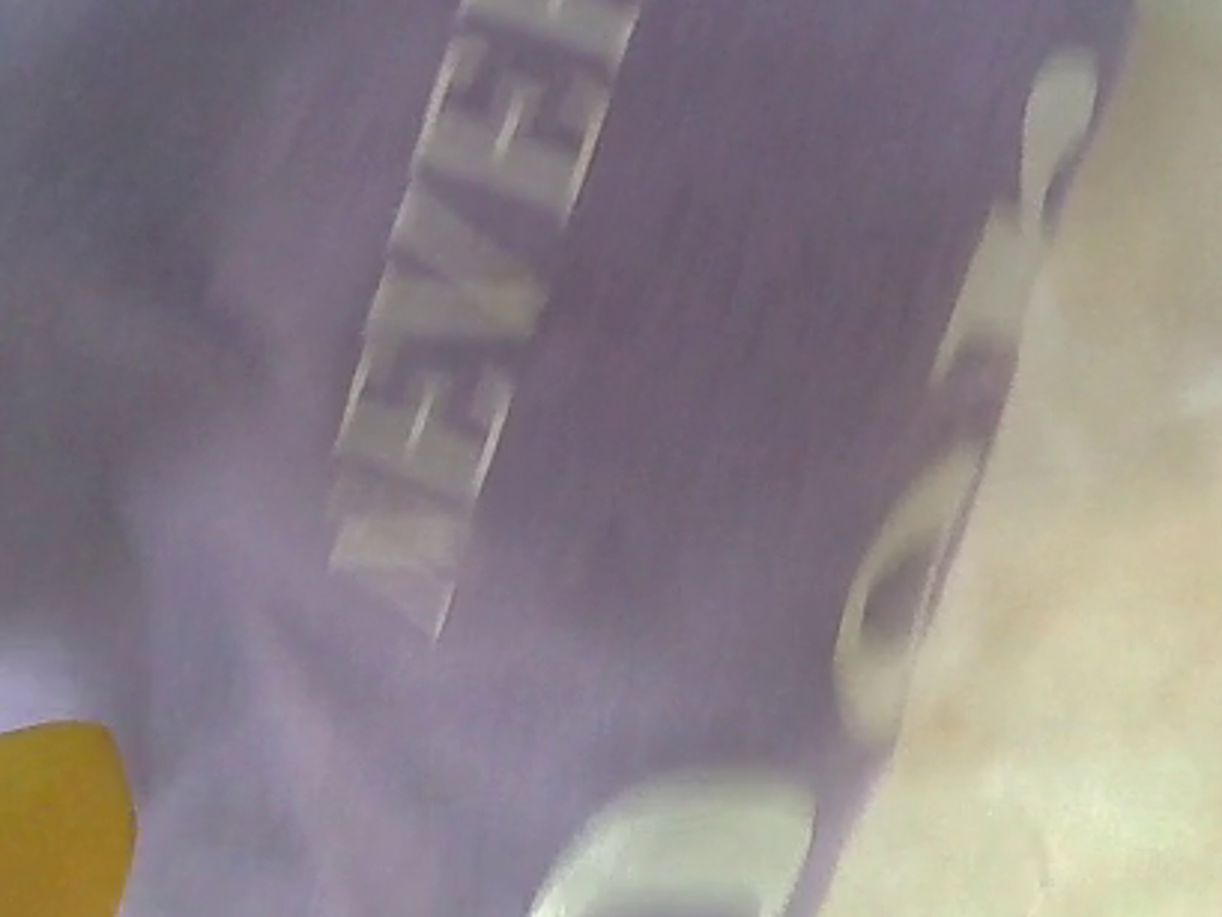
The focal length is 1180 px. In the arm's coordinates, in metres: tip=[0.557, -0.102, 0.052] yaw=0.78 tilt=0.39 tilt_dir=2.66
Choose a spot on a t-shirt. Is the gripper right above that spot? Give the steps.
T-shirt: pixel (126, 55)
Going straight down, the gripper lands at: (722, 636)
Gap right in the image ≈ -0.057 m
Gap up in the image ≈ 0.062 m
Image right, in the arm's axes = (cos(yaw), sin(yaw)) = (cos(0.78), sin(0.78)) = (0.711, 0.703)
Image up, in the arm's axes = (-sin(yaw), cos(yaw)) = (-0.703, 0.711)
Move = gap right × image right + gap up × image up = -0.057 × (0.711, 0.703) + 0.062 × (-0.703, 0.711) = (-0.084, 0.004) m
Goal = tip + move = (0.557, -0.102) + (-0.084, 0.004) = (0.473, -0.098) m
Distance to move = √((-0.084)² + 0.004²) = 0.084 m
Lined up (within 0.02 m)? 0.084 ≥ 0.02, so no
